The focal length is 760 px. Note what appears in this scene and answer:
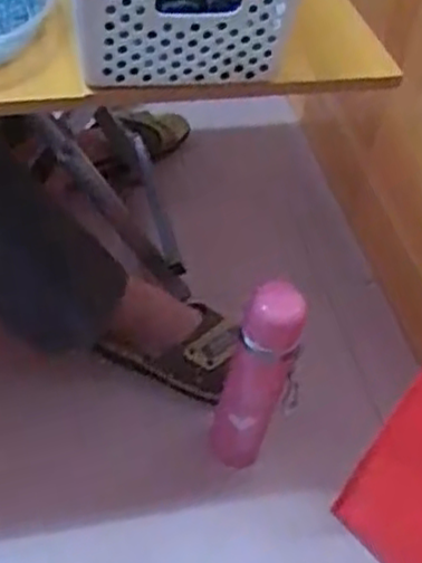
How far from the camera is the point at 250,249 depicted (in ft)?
4.640

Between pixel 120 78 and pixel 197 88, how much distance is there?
6.9cm

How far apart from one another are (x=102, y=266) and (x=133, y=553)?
0.348 metres

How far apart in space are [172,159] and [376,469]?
659mm

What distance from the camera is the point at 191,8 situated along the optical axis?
577mm

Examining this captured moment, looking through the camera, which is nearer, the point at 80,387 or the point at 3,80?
the point at 3,80

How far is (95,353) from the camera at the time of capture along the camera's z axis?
3.383 feet

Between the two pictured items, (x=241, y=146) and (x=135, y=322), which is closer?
(x=135, y=322)

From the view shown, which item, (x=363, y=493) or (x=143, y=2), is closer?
(x=143, y=2)

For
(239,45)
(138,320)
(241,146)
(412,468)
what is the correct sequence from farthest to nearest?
(241,146), (138,320), (412,468), (239,45)

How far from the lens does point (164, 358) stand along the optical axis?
1013 mm

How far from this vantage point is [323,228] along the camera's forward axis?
1368 mm

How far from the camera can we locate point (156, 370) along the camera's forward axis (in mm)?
1021

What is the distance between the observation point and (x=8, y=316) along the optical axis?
102.5cm

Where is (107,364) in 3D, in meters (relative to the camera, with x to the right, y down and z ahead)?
(-0.140, 0.112, 1.031)

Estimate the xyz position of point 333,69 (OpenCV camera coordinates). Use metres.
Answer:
(0.108, -0.186, 0.661)

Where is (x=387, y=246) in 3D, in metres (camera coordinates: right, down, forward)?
(0.310, -0.063, 1.344)

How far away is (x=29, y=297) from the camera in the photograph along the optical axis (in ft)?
3.330

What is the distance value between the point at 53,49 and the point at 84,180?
39.3cm

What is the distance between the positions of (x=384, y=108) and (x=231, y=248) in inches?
16.22

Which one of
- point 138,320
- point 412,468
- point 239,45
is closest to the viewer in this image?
point 239,45

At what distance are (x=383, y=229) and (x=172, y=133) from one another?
0.405 m

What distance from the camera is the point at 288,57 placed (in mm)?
627
